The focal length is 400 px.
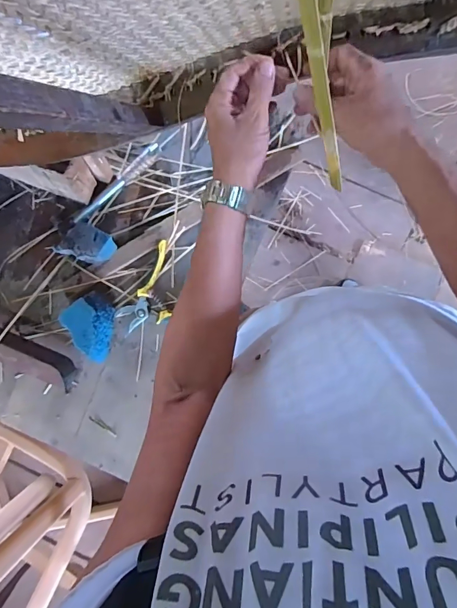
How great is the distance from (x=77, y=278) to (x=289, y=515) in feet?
2.057

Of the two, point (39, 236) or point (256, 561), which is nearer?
point (256, 561)

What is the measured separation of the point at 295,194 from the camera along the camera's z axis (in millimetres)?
1386

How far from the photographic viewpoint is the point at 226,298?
0.436 m

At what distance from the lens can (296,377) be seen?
37.5 cm

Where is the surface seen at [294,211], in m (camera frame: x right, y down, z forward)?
(0.232, -0.325, 1.400)

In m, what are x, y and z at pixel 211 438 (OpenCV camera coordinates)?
(-0.014, 0.111, 0.329)

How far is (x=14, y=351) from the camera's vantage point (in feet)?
2.287

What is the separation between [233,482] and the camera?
277mm

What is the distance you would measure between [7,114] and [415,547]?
33.2 centimetres

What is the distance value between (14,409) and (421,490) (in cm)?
77.2

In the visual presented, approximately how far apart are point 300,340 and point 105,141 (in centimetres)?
37.2

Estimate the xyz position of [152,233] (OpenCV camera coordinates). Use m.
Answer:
(-0.135, -0.126, 0.711)

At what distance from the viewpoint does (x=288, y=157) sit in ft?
2.207

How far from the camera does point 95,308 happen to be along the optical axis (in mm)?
696

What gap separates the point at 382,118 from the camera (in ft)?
1.245

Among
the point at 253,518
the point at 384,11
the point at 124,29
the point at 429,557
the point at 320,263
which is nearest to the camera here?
the point at 429,557

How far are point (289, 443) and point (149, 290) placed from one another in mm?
470

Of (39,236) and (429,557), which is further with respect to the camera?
(39,236)

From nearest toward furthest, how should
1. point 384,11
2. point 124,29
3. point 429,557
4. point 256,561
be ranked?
point 429,557 → point 256,561 → point 124,29 → point 384,11

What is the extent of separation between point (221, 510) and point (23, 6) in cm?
35.4

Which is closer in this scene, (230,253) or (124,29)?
(124,29)

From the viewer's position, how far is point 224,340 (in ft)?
1.442
